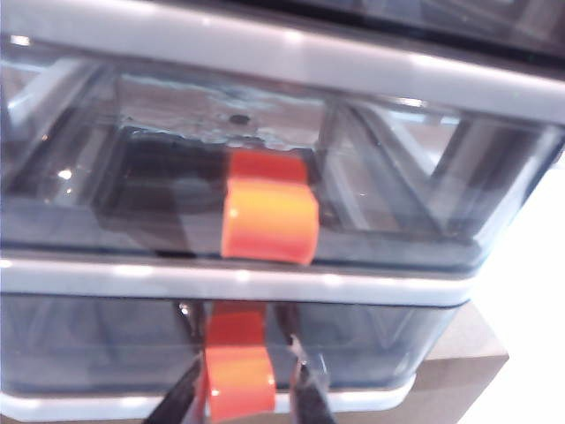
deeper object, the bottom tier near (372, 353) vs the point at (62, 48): bottom tier near (372, 353)
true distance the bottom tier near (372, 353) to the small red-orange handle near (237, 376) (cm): 5
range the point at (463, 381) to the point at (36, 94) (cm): 18
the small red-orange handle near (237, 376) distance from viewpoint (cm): 10
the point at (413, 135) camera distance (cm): 9
